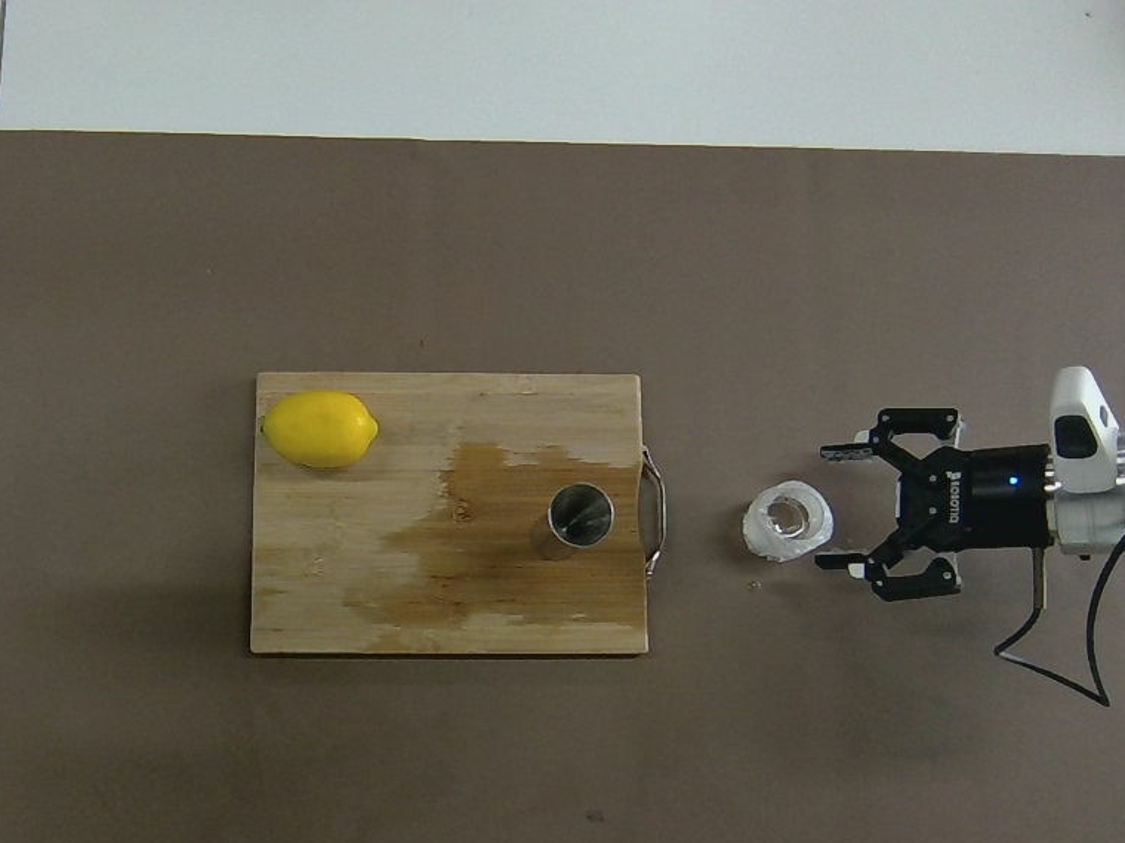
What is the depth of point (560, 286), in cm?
92.2
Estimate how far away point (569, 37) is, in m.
0.955
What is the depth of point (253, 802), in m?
0.848
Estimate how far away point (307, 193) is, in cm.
92.8
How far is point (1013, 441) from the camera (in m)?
0.896
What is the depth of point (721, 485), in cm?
89.1
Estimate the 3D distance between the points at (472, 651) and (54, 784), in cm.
36.8
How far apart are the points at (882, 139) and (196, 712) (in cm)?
80.8
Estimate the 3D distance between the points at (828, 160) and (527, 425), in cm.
38.2
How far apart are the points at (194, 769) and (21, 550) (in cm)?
24.0
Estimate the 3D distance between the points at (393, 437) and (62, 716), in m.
0.366
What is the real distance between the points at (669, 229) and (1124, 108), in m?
0.440
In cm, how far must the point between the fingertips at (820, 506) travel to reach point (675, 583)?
13.4
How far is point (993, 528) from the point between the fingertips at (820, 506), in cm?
13.6
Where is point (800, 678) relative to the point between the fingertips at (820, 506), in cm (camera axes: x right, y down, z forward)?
-0.8, 14.6, 2.4
